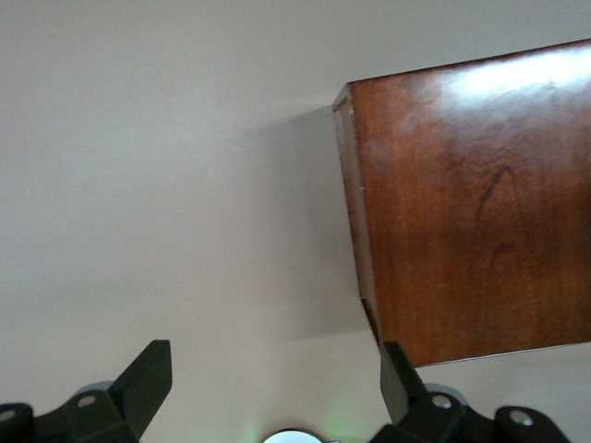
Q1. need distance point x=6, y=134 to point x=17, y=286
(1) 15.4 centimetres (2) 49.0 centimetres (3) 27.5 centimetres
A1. (3) 27.5 centimetres

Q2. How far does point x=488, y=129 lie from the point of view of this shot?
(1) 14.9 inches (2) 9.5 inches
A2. (1) 14.9 inches

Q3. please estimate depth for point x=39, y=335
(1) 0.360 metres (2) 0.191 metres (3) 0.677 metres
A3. (3) 0.677 metres

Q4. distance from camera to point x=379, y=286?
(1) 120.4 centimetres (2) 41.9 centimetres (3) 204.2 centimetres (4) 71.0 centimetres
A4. (2) 41.9 centimetres

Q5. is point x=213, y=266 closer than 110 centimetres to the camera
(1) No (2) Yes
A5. (2) Yes

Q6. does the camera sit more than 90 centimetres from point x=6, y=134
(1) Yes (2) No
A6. (2) No

